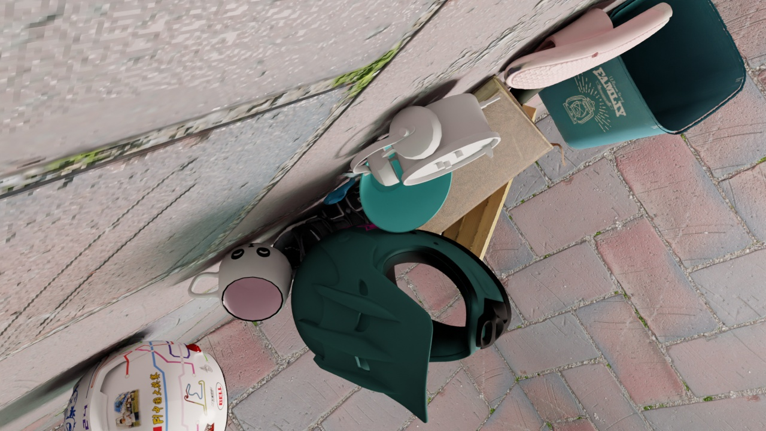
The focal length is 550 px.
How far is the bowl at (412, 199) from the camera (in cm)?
63.6
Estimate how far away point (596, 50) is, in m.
0.621
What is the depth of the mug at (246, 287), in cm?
66.9
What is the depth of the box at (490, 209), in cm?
84.0
